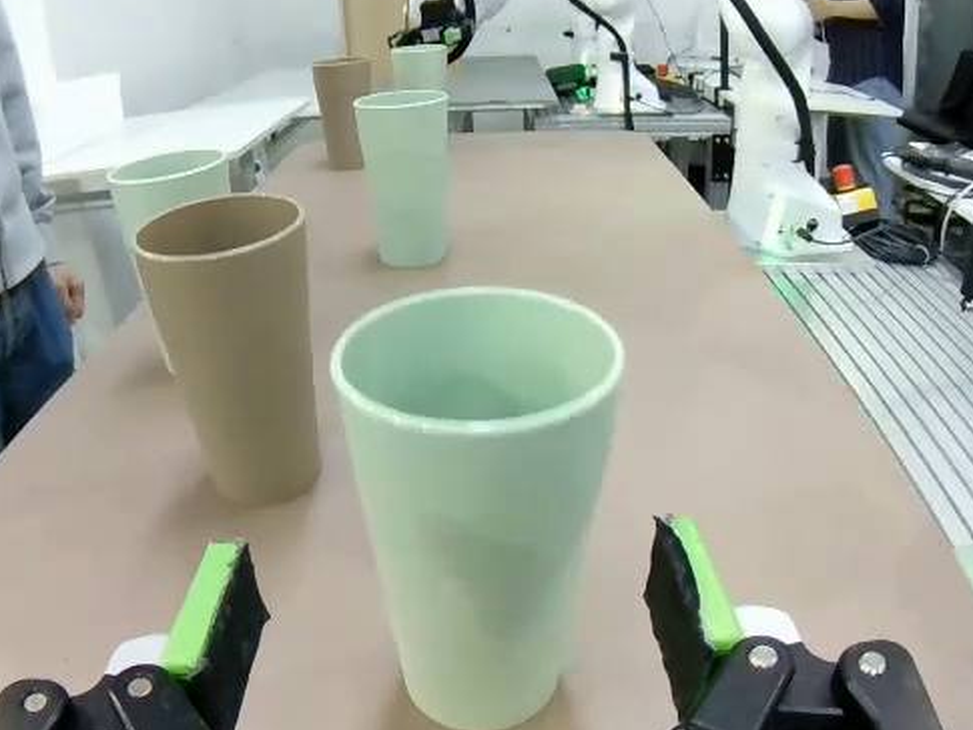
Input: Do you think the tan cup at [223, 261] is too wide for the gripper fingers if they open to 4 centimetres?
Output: yes
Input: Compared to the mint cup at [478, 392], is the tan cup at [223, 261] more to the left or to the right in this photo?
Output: left
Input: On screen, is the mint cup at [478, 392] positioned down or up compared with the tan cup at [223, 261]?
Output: down
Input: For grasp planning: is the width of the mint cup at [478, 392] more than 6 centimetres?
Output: yes
